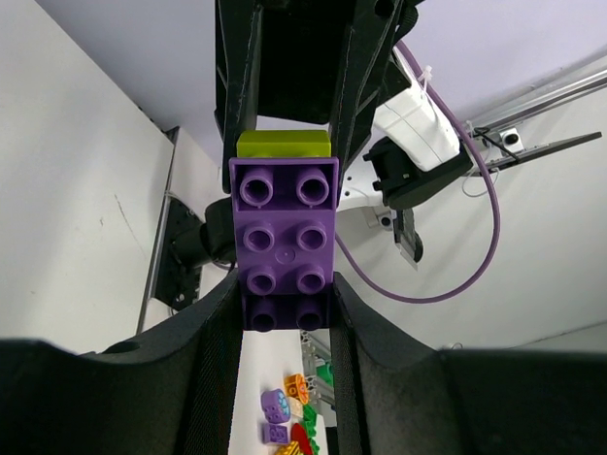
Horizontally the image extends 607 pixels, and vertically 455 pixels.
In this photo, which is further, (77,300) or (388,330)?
(77,300)

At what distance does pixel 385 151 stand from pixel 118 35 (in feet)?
1.529

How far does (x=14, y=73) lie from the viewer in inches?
17.93

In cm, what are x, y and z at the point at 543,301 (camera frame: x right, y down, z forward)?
(111.9, 34.4, 175.3)

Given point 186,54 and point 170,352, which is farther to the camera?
point 186,54

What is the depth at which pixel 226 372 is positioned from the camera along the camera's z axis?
4.21 inches

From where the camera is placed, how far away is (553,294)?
170.8 centimetres

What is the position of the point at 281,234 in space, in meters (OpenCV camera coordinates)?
(-0.007, 0.002, 0.121)

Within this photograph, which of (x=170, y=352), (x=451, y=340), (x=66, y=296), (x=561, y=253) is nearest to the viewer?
(x=170, y=352)

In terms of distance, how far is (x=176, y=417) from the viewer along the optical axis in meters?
0.065

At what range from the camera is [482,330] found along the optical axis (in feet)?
6.388

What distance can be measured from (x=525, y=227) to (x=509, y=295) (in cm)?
51.4

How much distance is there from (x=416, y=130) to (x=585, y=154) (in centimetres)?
90.9

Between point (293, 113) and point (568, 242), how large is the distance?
152.5 centimetres

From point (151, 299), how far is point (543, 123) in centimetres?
94.2

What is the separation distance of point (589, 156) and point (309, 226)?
1.230 meters

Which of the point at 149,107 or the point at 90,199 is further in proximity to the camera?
the point at 149,107

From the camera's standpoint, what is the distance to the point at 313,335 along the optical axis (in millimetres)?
1007

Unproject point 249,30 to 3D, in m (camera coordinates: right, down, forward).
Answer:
(-0.021, -0.075, 0.144)

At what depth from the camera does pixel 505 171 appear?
1.050 m

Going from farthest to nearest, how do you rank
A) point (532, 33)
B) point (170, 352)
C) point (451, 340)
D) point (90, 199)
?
point (451, 340) > point (532, 33) > point (90, 199) > point (170, 352)

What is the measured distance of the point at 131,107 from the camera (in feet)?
2.142

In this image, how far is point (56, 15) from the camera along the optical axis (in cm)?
57.2
